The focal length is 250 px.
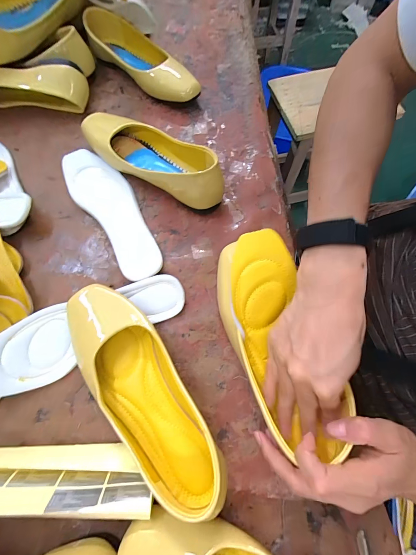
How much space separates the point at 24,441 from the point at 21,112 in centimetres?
50.5

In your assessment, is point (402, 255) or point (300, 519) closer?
point (300, 519)

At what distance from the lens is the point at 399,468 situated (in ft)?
0.652

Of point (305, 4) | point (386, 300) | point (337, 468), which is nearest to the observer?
point (337, 468)

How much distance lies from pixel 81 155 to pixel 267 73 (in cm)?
120.9

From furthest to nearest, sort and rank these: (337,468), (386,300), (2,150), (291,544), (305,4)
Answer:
(305,4) > (2,150) > (386,300) > (291,544) > (337,468)

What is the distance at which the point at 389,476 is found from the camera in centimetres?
19.6

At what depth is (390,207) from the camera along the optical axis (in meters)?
0.387

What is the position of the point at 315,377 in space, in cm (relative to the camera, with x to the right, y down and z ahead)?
(8.8, 8.2, 20.6)

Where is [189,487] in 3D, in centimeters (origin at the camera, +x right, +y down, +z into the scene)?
(-1.7, 19.3, 23.3)

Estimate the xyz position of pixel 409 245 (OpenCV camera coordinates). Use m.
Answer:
(0.244, -0.039, 0.306)

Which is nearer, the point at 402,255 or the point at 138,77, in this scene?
the point at 402,255

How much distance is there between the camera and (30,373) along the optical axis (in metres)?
0.277

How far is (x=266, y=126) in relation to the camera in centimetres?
42.0

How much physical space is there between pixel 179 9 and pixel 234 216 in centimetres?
53.9

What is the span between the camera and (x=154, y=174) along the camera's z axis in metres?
0.328

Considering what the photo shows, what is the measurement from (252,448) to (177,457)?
0.252ft

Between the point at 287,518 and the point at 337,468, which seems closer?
the point at 337,468

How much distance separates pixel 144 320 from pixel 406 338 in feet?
0.998

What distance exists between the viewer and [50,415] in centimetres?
27.2

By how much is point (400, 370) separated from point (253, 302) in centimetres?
20.4

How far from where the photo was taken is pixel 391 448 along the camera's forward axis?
20.4 centimetres

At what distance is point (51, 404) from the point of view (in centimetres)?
27.6
